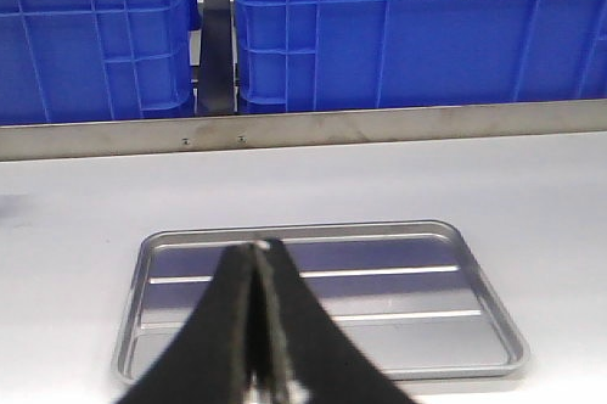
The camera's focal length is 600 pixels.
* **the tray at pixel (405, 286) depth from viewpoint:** 402 mm.
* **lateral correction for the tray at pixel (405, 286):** Right.
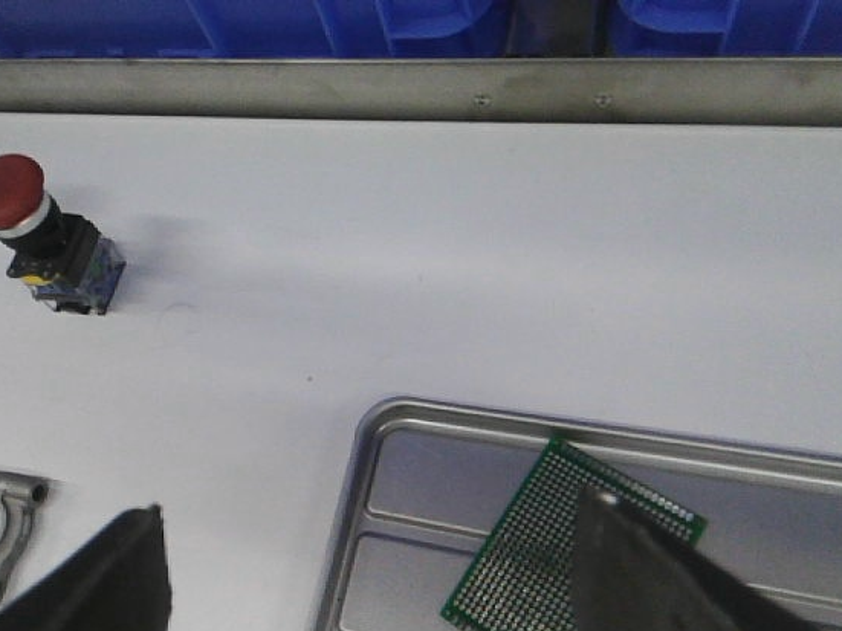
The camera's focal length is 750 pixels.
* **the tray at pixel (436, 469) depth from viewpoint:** 292 mm.
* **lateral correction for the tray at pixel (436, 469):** Right.
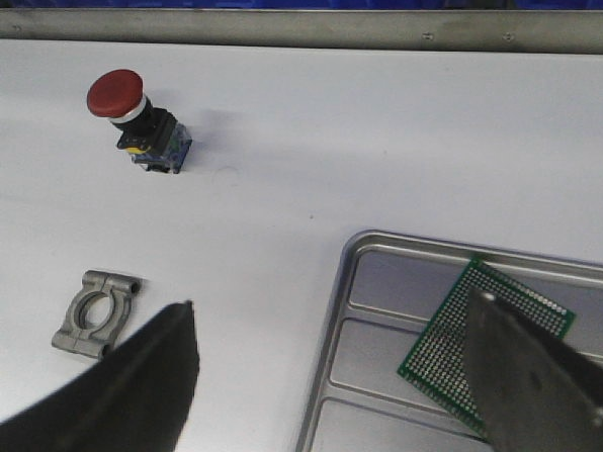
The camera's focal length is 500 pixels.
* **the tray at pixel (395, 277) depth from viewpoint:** 294 mm.
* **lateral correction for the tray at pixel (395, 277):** Right.
